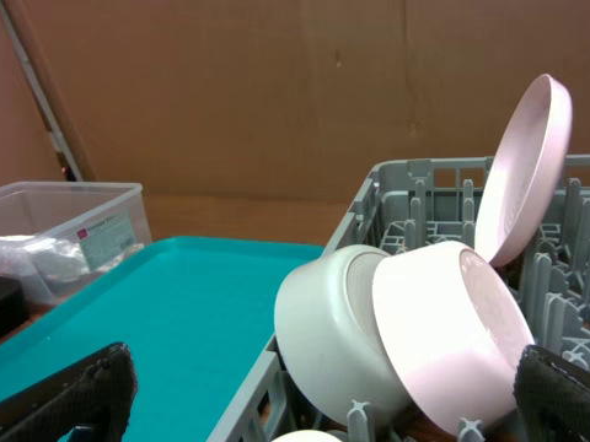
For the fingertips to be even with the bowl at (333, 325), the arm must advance 10.2 centimeters.
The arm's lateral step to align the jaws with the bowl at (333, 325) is 0.5 centimeters to the right.
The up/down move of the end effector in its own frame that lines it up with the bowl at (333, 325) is 7.2 centimeters down.
